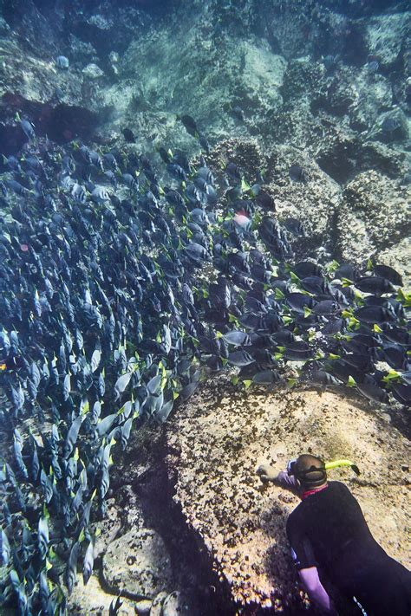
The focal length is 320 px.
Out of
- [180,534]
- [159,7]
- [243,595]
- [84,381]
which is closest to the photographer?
[243,595]

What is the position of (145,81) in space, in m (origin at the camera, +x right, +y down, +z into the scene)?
(-2.92, -11.02, 15.50)

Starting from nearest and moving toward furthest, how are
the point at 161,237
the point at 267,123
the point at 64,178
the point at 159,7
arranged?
the point at 161,237
the point at 64,178
the point at 267,123
the point at 159,7

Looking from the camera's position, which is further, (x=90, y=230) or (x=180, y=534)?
(x=90, y=230)

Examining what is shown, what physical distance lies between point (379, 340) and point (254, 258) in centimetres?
243

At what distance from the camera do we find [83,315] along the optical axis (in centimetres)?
626

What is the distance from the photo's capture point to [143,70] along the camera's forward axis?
15.9 meters

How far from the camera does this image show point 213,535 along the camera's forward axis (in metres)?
3.04

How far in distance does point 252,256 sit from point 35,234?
5.82 m

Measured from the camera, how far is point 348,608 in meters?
2.26

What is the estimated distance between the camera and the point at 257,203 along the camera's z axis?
6.06 meters

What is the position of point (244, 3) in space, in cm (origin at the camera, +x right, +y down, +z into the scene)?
(190, -1467, 1541)

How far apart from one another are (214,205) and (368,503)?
7.71m

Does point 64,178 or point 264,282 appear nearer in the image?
point 264,282

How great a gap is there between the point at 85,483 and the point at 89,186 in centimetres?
729

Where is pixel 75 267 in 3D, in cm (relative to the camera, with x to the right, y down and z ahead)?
(-301, -95, 743)

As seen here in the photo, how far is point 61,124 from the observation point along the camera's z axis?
13609mm

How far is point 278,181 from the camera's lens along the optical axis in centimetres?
858

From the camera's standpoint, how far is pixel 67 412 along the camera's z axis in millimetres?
5250

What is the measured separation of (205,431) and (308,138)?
406 inches

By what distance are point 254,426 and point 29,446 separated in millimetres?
3380

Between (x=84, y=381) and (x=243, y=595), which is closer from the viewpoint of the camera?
(x=243, y=595)

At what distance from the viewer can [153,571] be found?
3.82m
